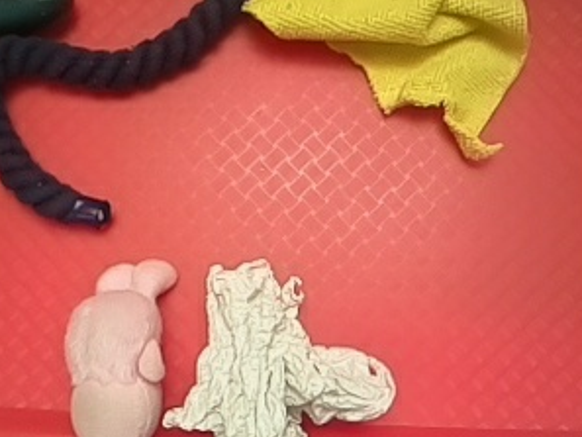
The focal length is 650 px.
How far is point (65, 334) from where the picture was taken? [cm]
Approx. 28.1 centimetres
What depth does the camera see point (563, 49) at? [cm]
Approx. 30.8 centimetres
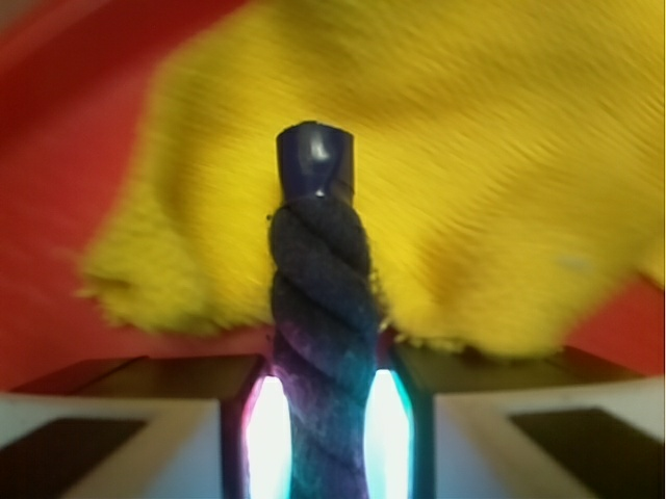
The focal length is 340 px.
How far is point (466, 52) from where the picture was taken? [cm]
Approx. 6.4 centimetres
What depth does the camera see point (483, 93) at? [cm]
Approx. 6.8 centimetres
